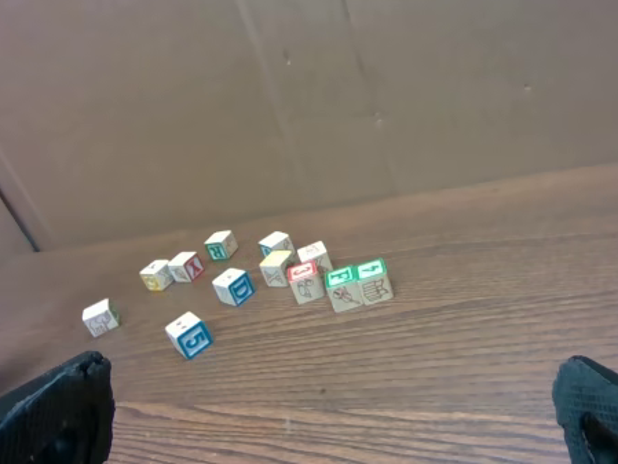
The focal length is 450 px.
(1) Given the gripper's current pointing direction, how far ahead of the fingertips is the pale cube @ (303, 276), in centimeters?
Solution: 32.5 centimeters.
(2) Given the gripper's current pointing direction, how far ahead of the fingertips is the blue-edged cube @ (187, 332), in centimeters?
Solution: 27.9 centimeters.
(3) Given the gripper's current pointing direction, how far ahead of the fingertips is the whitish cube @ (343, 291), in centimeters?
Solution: 29.2 centimeters.
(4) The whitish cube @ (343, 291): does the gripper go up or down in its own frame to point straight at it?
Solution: Down.
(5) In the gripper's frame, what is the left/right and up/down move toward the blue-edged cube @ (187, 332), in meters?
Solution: 0.157 meters to the left; 0.218 meters down.
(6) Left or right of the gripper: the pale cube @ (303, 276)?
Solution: Left.
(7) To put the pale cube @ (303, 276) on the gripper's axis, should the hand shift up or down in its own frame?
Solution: Down.
